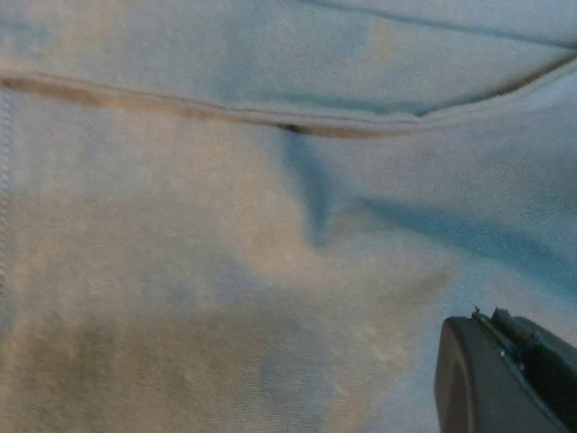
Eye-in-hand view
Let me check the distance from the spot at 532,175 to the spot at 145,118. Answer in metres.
0.155m
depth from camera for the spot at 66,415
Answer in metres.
0.180m
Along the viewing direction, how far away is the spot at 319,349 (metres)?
0.203m
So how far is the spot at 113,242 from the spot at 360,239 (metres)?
0.089m
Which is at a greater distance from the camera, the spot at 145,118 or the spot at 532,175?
the spot at 532,175
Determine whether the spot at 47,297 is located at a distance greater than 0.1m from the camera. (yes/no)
yes
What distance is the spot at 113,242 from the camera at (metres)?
0.179m
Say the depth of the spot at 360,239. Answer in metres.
0.204m
